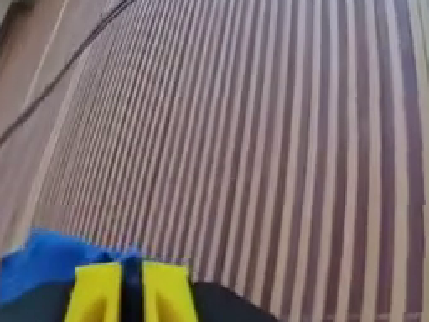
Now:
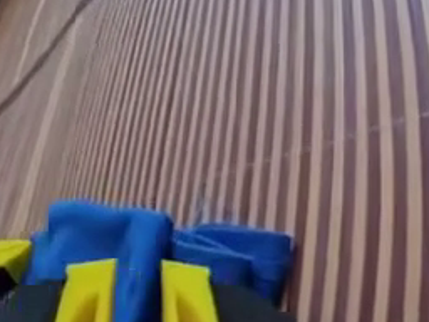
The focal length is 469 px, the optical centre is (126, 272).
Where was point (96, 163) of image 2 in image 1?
[95, 182]
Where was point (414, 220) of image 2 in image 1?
[373, 214]
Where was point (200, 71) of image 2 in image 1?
[194, 95]
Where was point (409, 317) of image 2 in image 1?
[368, 297]
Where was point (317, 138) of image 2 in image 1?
[293, 149]
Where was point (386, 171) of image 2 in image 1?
[350, 174]
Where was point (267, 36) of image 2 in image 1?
[254, 63]
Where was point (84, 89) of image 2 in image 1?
[88, 114]
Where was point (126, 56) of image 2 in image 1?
[128, 83]
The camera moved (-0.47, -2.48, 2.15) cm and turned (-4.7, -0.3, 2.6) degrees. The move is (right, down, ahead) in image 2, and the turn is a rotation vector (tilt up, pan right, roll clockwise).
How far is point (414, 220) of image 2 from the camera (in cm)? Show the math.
Match in image 1: (373, 214)
Lens distortion: too large to triangulate
Depth by eye ≈ 15.9 cm
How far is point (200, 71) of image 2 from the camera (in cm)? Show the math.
Match in image 1: (194, 95)
Lens distortion: too large to triangulate
Depth by eye ≈ 31.8 cm
